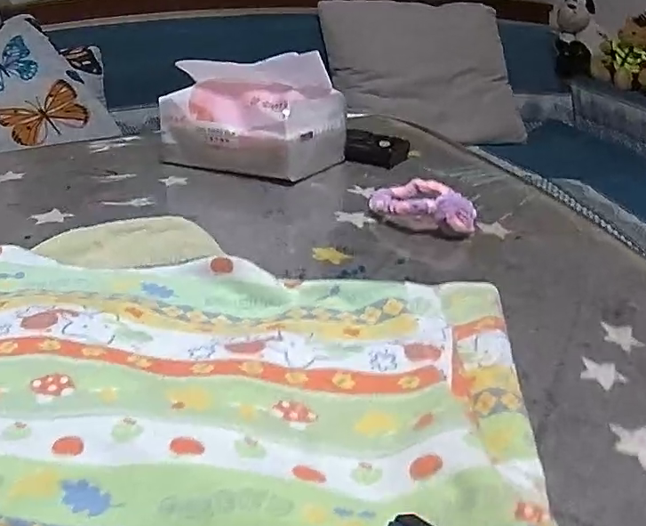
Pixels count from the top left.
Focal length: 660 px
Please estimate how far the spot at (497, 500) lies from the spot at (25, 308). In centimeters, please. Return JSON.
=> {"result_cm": 18.0}
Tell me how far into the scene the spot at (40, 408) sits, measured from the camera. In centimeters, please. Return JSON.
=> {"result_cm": 18.3}
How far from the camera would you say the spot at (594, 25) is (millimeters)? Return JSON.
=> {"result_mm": 2116}
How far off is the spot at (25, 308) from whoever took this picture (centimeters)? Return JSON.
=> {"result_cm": 23.1}
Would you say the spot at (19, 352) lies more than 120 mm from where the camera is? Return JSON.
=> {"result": true}
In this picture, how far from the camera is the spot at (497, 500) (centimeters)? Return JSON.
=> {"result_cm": 16.1}
